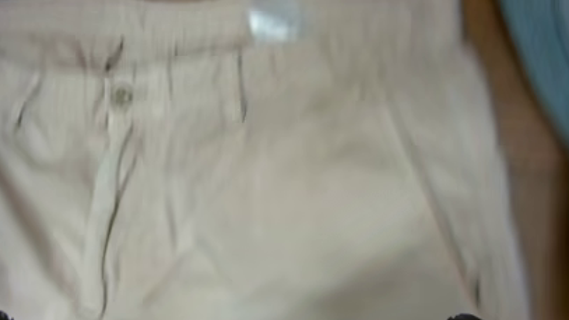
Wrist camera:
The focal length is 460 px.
Which of pixel (332,299) and pixel (27,284) is at the front, depth-wise? Reply in plain English.
Answer: Pixel (332,299) is closer to the camera.
Check whether the distance from the camera to pixel (498,262) exceeds 34 cm. (Y/N)
Answer: N.
Guess how far pixel (466,303) is from the lens. [cm] Reply in plain English.
Answer: 25.8 cm from the camera.
Give me the range from the camera to pixel (376,271). [cm] Reply in plain English.
Answer: Maybe 27.1 cm.
For this image, determine the depth of pixel (434,192). [cm] Reply in plain English.
Answer: 27.6 cm.
